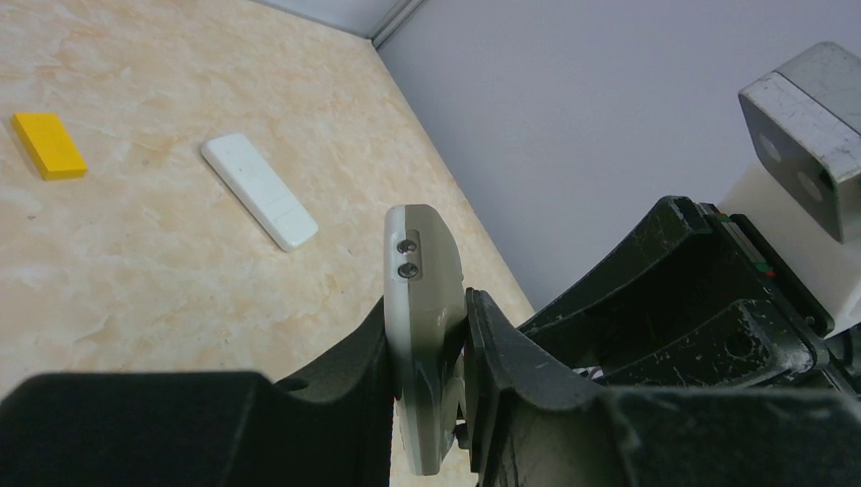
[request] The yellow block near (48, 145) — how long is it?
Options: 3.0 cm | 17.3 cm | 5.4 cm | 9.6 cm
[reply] 5.4 cm
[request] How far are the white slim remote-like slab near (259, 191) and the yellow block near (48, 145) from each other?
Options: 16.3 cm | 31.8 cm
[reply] 16.3 cm
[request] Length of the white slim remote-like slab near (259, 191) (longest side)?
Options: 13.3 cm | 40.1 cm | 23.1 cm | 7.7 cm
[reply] 13.3 cm
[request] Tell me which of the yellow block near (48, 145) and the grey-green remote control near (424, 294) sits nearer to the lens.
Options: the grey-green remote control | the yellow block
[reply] the grey-green remote control
